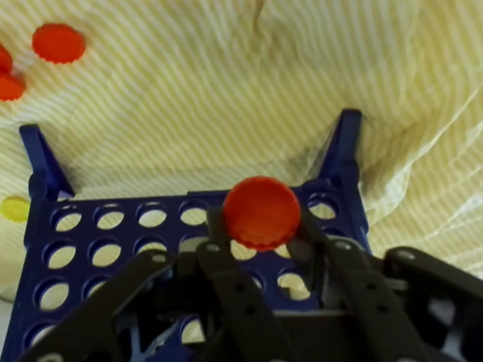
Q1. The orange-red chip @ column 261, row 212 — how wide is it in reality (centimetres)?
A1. About 3.1 cm

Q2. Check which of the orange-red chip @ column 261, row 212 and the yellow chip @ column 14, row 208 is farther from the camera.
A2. The yellow chip

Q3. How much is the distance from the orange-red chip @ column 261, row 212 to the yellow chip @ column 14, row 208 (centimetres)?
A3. About 30.3 cm

